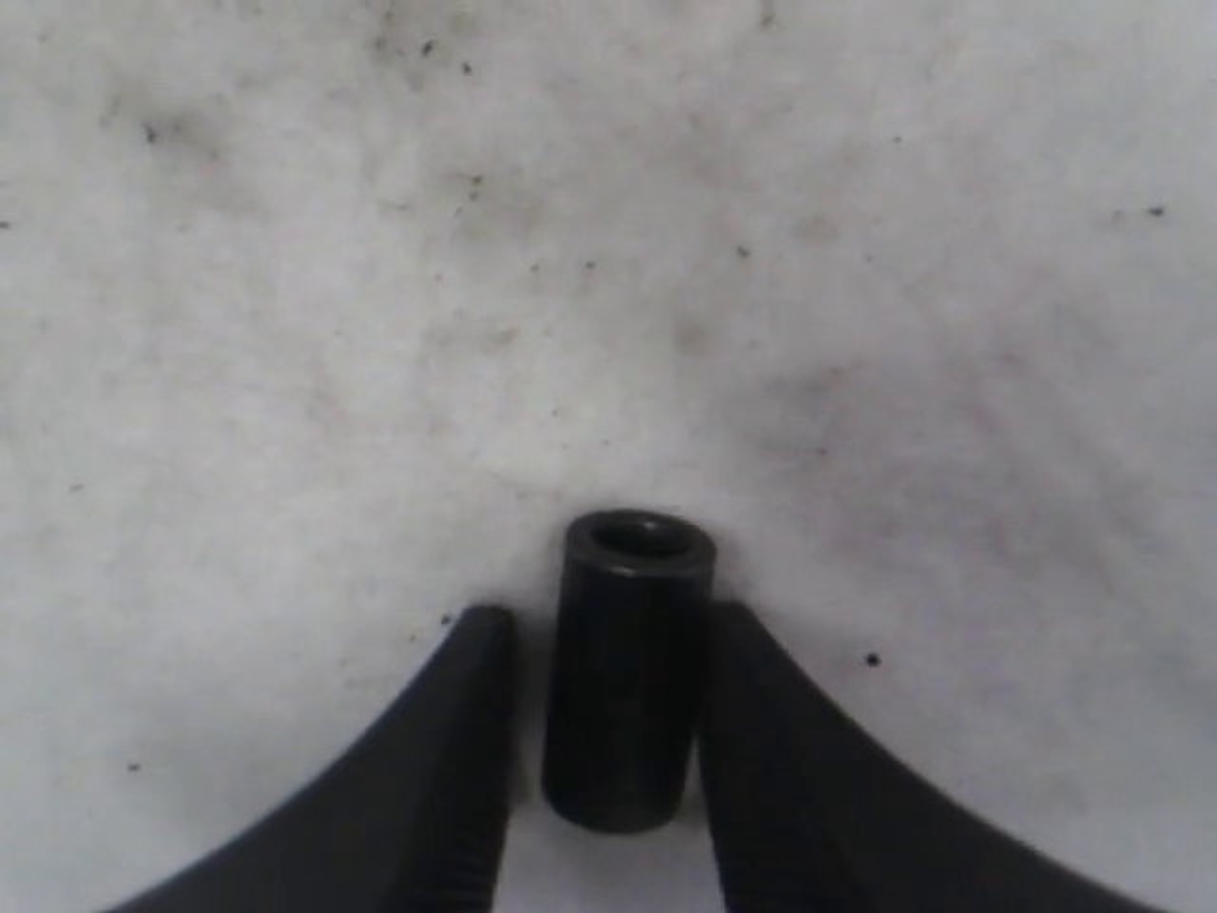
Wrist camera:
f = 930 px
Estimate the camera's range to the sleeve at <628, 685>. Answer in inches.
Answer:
Measured from the camera, the sleeve at <628, 685> is 4.1 in away.
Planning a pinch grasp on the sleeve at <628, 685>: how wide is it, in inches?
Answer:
The sleeve at <628, 685> is roughly 0.7 in across.
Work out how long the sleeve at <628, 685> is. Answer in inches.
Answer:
Along its longest axis, the sleeve at <628, 685> measures 1.5 in.
